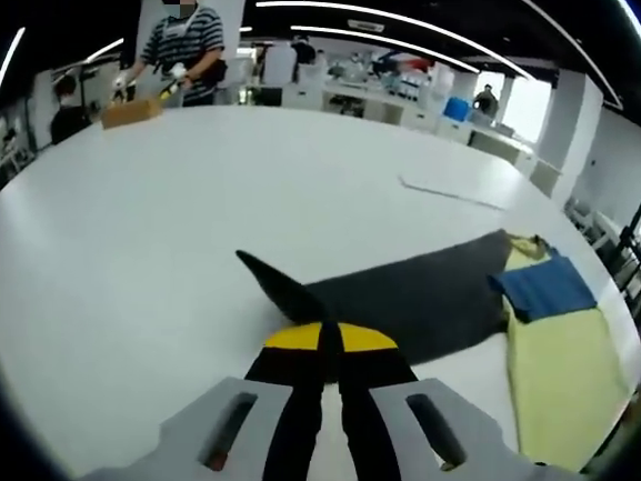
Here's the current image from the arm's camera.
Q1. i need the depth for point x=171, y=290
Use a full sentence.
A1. Seen from the camera, point x=171, y=290 lies at a depth of 20.6 centimeters.

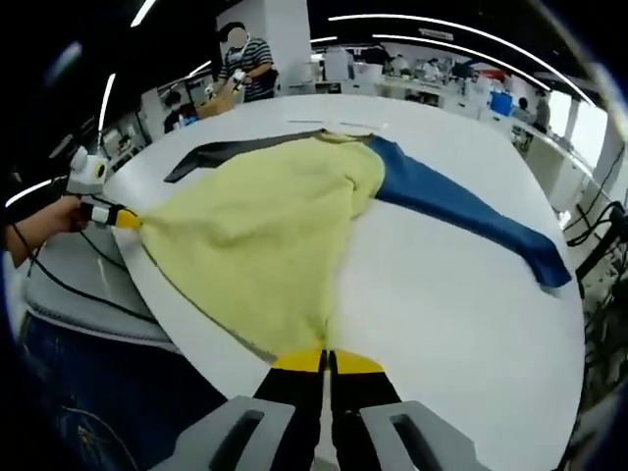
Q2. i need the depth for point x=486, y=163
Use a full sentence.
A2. Seen from the camera, point x=486, y=163 lies at a depth of 32.0 centimeters.

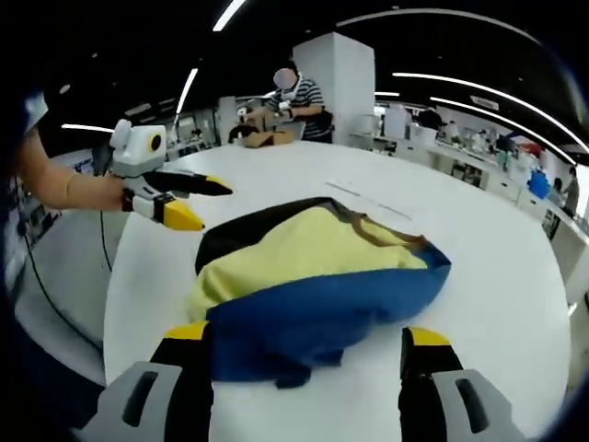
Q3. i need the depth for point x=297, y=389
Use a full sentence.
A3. Seen from the camera, point x=297, y=389 lies at a depth of 12.2 centimeters.

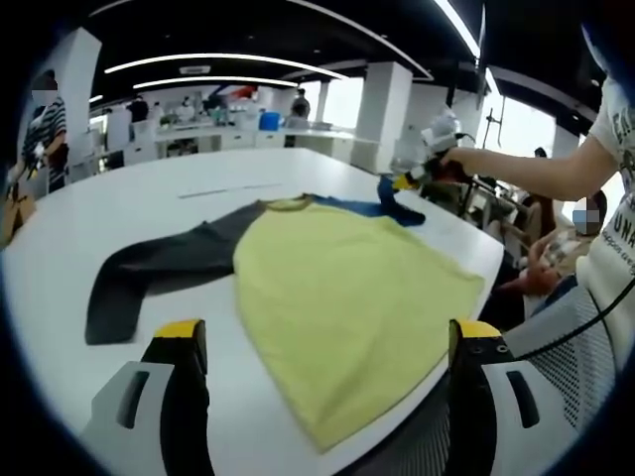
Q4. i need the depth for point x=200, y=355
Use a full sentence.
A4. Seen from the camera, point x=200, y=355 lies at a depth of 7.8 centimeters.

